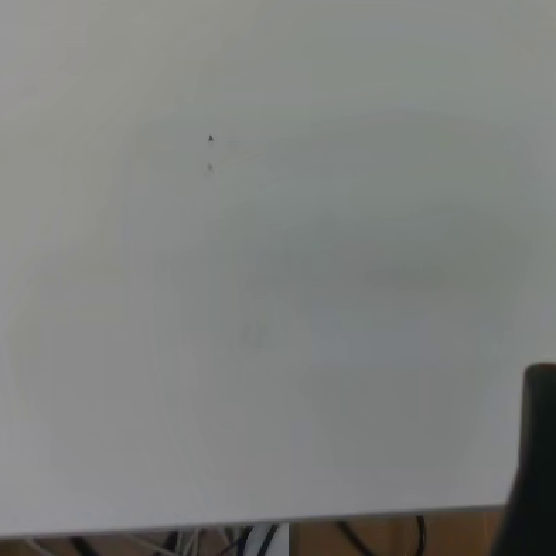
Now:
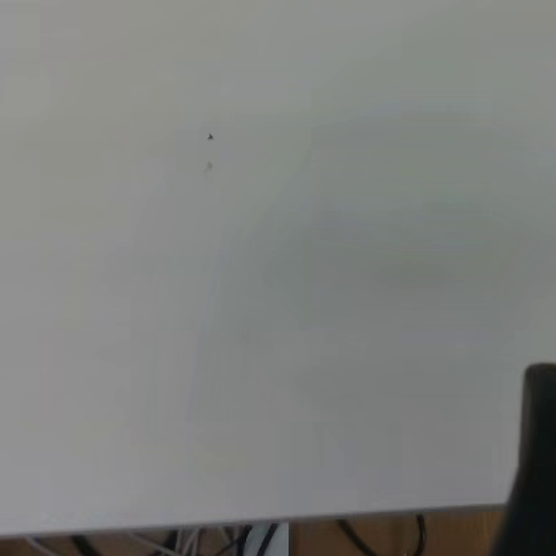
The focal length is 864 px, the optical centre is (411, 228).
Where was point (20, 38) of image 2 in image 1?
[22, 41]
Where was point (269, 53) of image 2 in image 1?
[270, 55]
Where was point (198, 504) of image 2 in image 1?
[198, 505]
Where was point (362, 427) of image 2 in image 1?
[361, 430]
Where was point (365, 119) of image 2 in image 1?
[365, 122]
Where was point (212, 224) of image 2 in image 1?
[213, 226]
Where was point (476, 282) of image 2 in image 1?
[475, 285]
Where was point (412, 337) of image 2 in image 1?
[411, 340]
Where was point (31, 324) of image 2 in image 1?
[32, 326]
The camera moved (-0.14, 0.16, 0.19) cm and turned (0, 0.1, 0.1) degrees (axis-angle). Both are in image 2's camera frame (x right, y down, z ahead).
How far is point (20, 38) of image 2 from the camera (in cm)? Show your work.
In image 1: (22, 41)
Lens distortion: small
Corrected for the turn = (22, 41) rotated by (0, -0.1, -0.1) degrees = (20, 42)
Disparity in y = 42 - 38 = 4 px, too small to triangulate
Depth by eye ≈ 59.9 cm
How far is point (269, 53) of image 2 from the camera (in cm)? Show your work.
In image 1: (270, 55)
Lens distortion: small
Corrected for the turn = (270, 55) rotated by (0, -0.1, -0.1) degrees = (268, 55)
Disparity in y = 55 - 53 = 2 px, too small to triangulate
Depth by eye ≈ 58.6 cm
